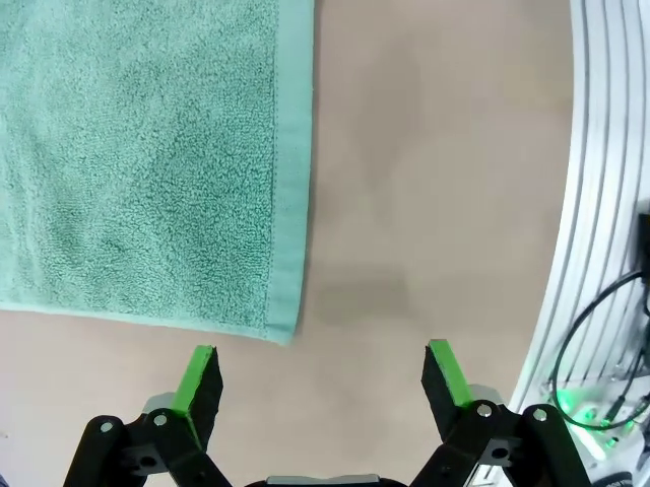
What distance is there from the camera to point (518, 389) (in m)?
0.365

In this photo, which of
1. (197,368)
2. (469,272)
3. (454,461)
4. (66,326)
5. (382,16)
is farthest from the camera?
(66,326)

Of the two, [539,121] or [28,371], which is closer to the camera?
[539,121]

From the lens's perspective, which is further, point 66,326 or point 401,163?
point 66,326

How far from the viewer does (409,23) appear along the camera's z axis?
0.478 feet

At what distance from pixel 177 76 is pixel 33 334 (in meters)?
0.215

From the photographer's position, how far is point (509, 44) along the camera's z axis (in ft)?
0.475

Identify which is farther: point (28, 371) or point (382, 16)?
point (28, 371)

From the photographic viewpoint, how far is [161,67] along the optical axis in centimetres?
15.5

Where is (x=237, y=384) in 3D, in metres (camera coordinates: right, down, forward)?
(-0.053, 0.081, 0.209)

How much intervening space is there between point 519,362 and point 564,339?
0.694ft

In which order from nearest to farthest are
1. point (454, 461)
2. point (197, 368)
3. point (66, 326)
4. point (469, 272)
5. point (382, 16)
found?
point (454, 461) → point (197, 368) → point (382, 16) → point (469, 272) → point (66, 326)

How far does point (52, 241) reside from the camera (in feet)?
0.607

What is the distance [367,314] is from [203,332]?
3.63 inches

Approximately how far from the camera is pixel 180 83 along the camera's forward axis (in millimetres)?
157

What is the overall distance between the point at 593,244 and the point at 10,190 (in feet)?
1.648

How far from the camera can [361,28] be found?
148 mm

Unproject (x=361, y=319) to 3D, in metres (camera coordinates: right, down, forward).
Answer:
(0.019, 0.037, 0.191)

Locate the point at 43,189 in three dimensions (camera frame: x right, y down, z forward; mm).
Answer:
(-170, -37, 175)

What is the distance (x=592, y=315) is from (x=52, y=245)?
50.1 centimetres

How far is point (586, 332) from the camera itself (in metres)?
0.341

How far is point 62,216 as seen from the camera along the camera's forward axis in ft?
0.590

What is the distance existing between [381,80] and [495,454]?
0.511 ft
